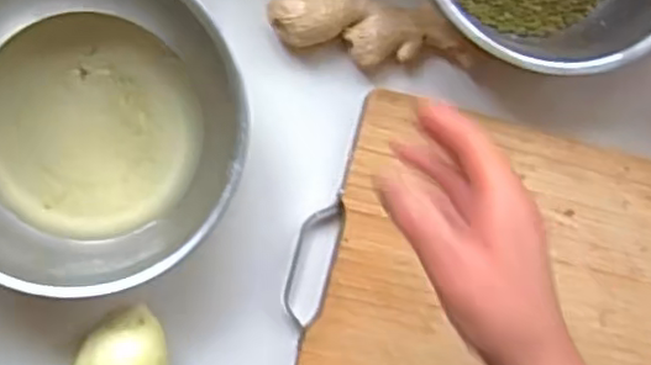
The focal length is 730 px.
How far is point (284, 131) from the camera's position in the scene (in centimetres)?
56.5

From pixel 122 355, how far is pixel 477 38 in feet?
1.10

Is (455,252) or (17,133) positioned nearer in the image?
(455,252)

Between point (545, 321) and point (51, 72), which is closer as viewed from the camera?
point (545, 321)

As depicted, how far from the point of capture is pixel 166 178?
548mm

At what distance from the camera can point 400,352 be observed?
1.866 ft

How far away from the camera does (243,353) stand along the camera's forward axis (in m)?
0.57

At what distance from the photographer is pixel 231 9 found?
21.98 inches

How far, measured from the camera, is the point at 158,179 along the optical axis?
547mm

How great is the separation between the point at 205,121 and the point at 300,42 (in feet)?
0.30

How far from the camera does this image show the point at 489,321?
352 mm

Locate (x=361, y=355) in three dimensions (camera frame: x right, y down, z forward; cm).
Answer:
(2.7, 13.5, 56.3)

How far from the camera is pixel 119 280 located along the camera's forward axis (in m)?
0.47

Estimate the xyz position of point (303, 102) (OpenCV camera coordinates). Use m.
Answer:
(-0.018, -0.061, 0.565)

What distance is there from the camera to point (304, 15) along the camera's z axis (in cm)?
53.4

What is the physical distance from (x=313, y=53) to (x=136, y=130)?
148mm

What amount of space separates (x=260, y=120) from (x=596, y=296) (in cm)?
30.0

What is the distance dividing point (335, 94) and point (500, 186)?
0.22 meters

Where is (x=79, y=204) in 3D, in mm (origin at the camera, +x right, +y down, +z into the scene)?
(-186, 16, 537)

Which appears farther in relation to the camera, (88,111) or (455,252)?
(88,111)

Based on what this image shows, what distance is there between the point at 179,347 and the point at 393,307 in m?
0.17
